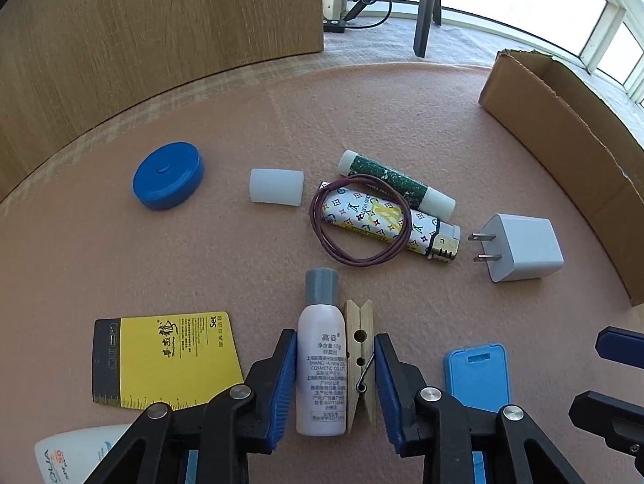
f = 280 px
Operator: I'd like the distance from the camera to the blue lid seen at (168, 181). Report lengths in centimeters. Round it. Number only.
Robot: 15
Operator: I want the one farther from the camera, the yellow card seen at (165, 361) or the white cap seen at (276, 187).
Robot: white cap
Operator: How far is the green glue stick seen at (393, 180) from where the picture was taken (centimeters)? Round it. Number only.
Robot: 16
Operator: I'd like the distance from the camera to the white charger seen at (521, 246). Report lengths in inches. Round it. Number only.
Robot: 5
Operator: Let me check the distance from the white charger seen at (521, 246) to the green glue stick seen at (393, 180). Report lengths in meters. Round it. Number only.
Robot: 0.08
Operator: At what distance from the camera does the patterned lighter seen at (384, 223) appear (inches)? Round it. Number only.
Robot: 6
